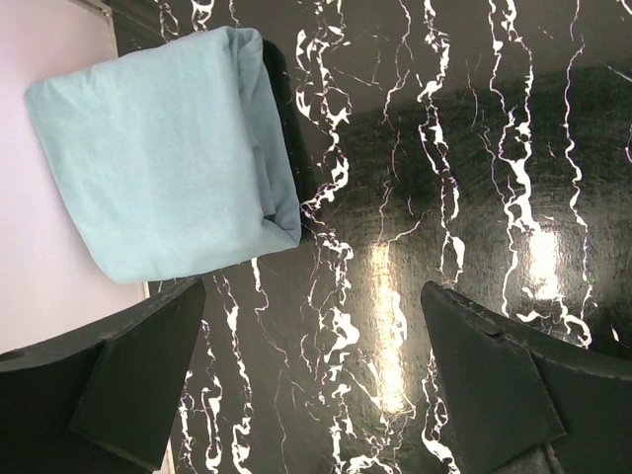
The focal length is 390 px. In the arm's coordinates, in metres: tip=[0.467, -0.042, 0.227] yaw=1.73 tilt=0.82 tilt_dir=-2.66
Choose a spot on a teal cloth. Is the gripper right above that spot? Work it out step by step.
Teal cloth: at (161, 138)
Spot straight below the gripper: (390, 241)
Gap right in the image: about -0.196 m
Gap up in the image: about 0.090 m
Image right, in the arm's axes = (cos(yaw), sin(yaw)) = (cos(1.73), sin(1.73)) = (-0.159, 0.987)
Image up, in the arm's axes = (-sin(yaw), cos(yaw)) = (-0.987, -0.159)
Move = gap right * image right + gap up * image up = -0.196 * (-0.159, 0.987) + 0.090 * (-0.987, -0.159) = (-0.058, -0.208) m
New position = tip + move = (0.467, -0.042) + (-0.058, -0.208) = (0.409, -0.250) m
Length of the move = sqrt((-0.058)^2 + (-0.208)^2) = 0.216 m
Lined up (within 0.02 m)? 0.216 >= 0.02, so no
